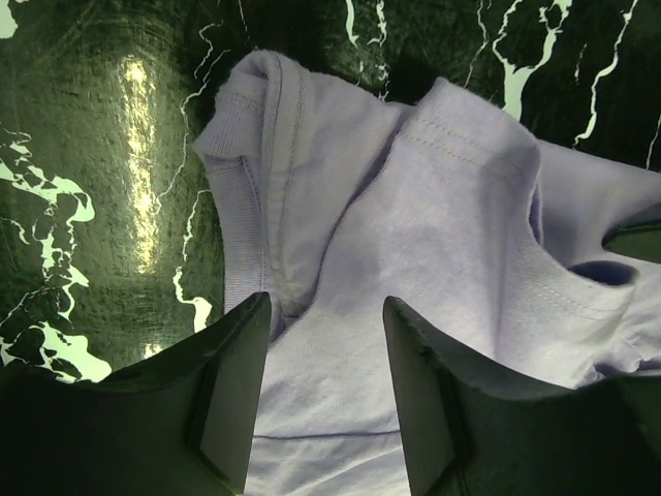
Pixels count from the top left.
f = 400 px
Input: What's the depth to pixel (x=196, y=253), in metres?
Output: 0.155
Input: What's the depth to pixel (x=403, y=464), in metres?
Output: 0.235
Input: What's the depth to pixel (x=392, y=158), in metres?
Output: 0.133
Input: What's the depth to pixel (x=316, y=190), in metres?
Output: 0.136
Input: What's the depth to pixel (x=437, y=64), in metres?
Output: 0.136
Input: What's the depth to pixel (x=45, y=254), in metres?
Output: 0.143
